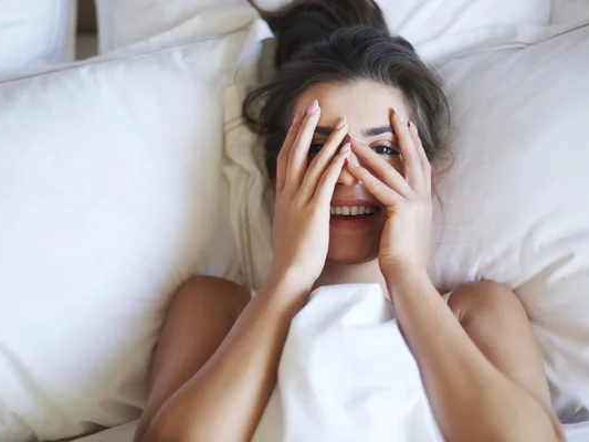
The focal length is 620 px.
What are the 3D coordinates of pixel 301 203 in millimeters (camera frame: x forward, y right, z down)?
(931, 10, -26)

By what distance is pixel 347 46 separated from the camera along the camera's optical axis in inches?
40.2

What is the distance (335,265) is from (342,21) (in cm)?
47

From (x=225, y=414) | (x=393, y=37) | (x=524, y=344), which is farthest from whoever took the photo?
(x=393, y=37)

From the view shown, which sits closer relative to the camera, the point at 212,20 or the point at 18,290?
the point at 18,290

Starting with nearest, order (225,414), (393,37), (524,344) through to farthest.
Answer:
(225,414) → (524,344) → (393,37)

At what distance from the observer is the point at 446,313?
85 centimetres

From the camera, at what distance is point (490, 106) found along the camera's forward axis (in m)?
1.02

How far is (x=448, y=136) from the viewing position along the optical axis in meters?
1.06

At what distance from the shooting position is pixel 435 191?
1.03 m

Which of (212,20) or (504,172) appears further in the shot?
(212,20)

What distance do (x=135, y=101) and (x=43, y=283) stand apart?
0.32m

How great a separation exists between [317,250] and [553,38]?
569mm

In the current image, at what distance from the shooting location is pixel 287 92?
104cm

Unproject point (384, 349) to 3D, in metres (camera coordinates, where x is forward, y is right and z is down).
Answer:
(0.77, 0.11, 0.16)

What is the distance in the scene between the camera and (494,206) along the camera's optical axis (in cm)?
97

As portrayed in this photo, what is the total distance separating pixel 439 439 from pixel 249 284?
0.49 m

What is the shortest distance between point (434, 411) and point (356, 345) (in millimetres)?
122

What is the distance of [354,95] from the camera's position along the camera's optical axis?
947mm

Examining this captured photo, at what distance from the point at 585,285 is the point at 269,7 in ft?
2.38

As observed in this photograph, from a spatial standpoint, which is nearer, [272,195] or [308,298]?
[308,298]

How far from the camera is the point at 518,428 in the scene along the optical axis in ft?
2.38

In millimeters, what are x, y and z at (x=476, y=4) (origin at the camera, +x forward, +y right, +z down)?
(1162, 341, -404)
